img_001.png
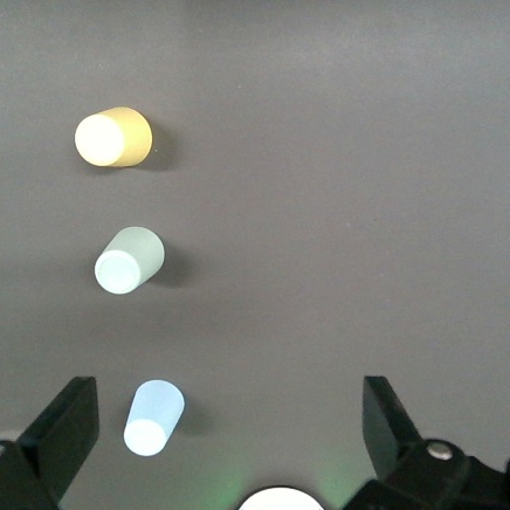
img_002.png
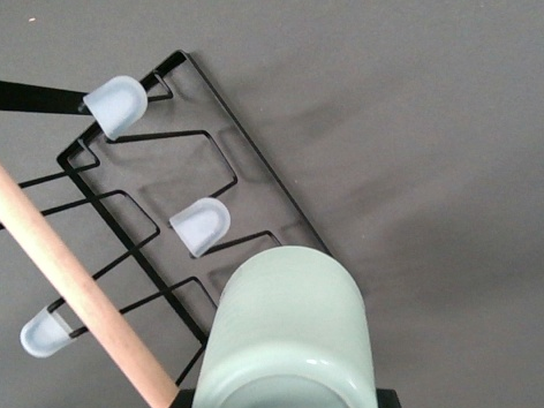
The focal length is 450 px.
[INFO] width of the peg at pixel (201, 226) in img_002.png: 1.0 in
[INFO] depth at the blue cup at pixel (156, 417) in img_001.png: 24.0 in
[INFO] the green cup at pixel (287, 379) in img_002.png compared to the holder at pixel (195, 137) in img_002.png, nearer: the green cup
